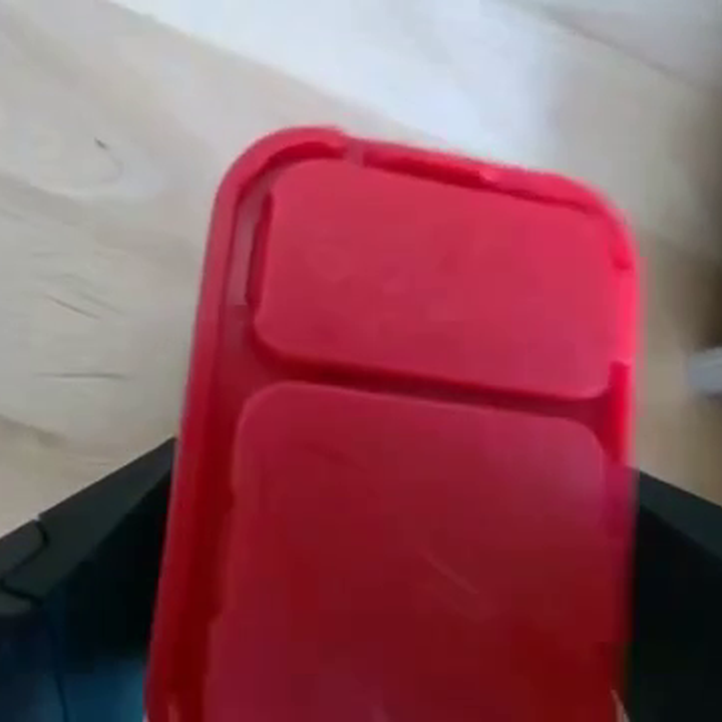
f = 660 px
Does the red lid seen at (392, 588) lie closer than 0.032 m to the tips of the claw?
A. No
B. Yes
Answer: A
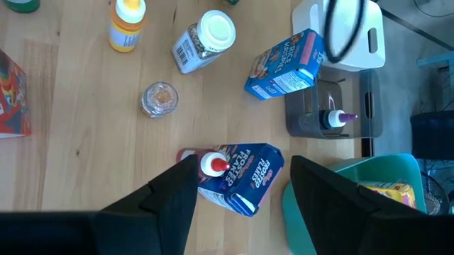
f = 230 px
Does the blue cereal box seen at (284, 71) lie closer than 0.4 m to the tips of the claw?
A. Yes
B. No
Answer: A
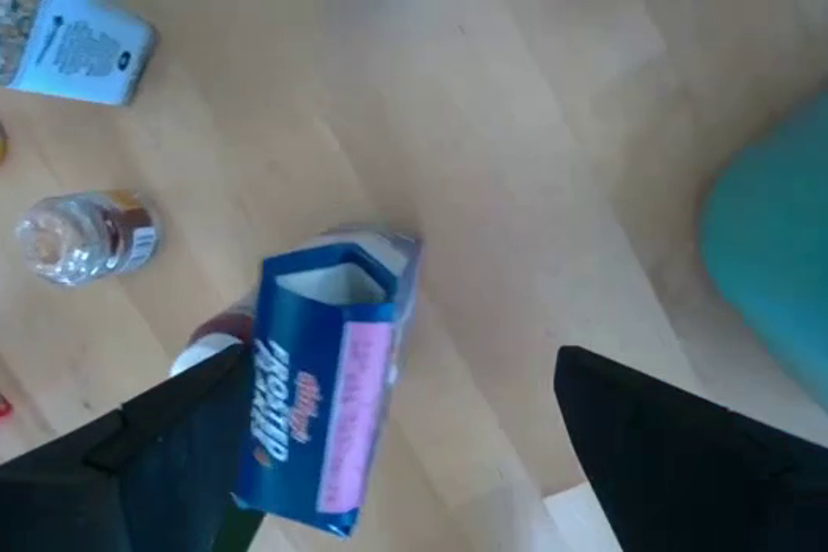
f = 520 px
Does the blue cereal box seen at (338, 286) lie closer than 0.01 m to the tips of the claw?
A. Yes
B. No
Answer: B
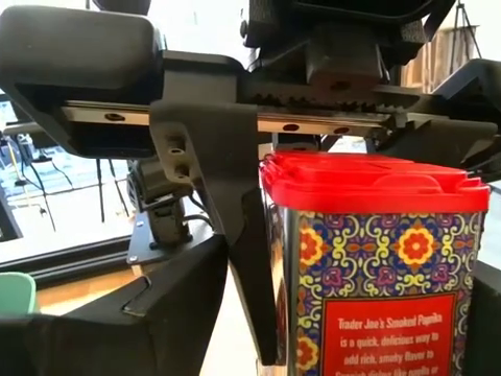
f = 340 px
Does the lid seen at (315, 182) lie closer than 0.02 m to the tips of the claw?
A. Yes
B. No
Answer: B
